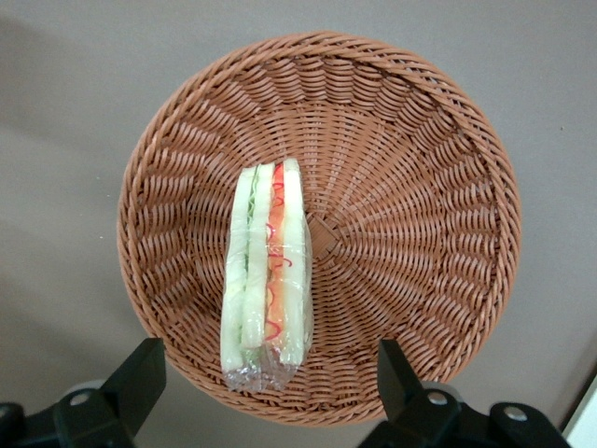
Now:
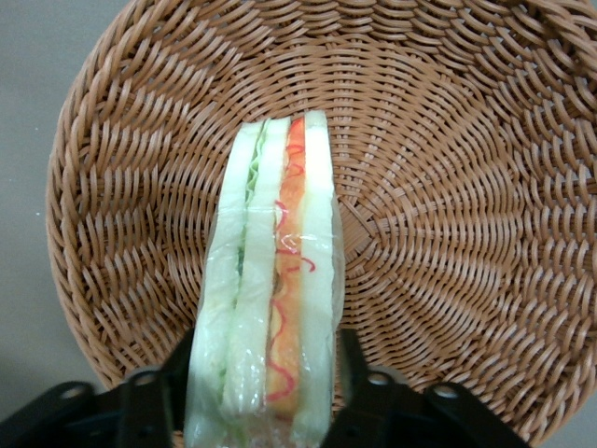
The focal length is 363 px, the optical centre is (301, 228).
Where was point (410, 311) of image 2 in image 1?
[370, 290]
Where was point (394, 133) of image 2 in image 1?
[346, 167]
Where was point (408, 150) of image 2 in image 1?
[357, 179]
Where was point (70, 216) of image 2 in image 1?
[133, 239]
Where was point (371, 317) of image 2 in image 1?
[342, 296]
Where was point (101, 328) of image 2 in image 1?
[156, 313]
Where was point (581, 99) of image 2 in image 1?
[462, 143]
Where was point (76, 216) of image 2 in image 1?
[136, 239]
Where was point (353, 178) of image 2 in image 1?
[320, 200]
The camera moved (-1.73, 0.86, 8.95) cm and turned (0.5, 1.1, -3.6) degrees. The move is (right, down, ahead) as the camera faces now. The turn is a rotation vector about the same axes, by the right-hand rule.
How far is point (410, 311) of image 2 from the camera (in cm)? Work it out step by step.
In image 1: (370, 290)
Lens distortion: small
With the camera's turn undone = (370, 290) rotated by (-0.5, -1.1, 3.6) degrees = (359, 297)
Parallax in x = 359 - 410 = -51 px
Pixels from centre = 359 - 301 = 58 px
Depth = (focal length * move right - pixels from centre * move ahead) / parallax = (363 * (-1.73) - 58 * 8.95) / (-51) = (-627.99 - 519.1) / (-51) = -1147.09 / (-51) = 22.5 cm
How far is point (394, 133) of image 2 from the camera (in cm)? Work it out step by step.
In image 1: (346, 167)
Lens distortion: small
With the camera's turn undone = (346, 167) rotated by (-0.5, -1.1, 3.6) degrees = (343, 173)
Parallax in x = 343 - 394 = -51 px
Pixels from centre = 343 - 301 = 42 px
Depth = (focal length * move right - pixels from centre * move ahead) / parallax = (363 * (-1.73) - 42 * 8.95) / (-51) = (-627.99 - 375.9) / (-51) = -1003.89 / (-51) = 19.7 cm
